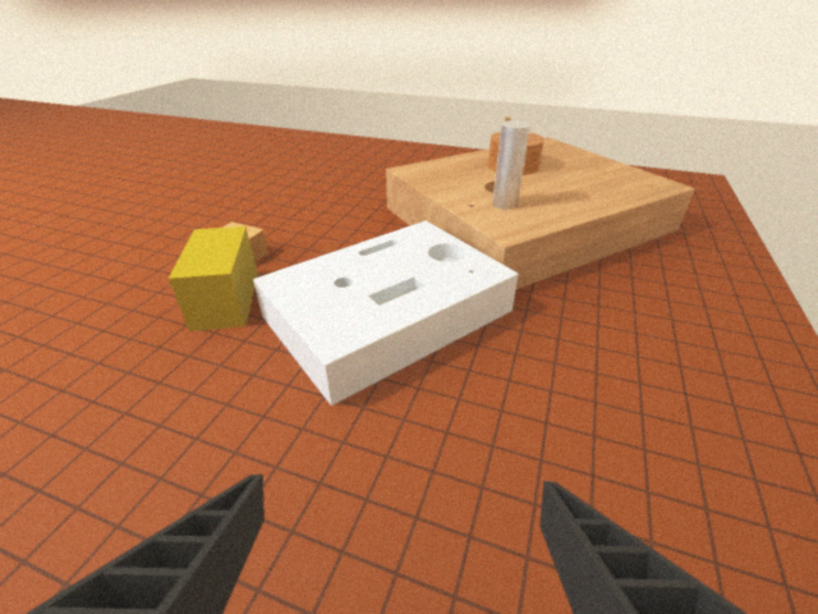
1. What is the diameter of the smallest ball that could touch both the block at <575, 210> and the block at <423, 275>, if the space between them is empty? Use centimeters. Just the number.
0.5
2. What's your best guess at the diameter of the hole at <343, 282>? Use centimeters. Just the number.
1.3
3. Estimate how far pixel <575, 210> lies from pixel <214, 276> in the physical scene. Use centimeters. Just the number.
26.8
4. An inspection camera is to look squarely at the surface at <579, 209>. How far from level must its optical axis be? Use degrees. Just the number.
90
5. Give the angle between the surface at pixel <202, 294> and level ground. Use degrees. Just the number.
90
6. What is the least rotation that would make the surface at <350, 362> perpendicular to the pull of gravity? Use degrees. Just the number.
90
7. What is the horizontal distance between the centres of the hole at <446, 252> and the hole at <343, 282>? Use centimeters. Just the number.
7.8
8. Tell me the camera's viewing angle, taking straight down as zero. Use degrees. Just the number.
53
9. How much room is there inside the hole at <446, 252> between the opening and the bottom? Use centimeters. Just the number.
1.2
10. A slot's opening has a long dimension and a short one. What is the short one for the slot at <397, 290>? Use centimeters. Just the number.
1.3
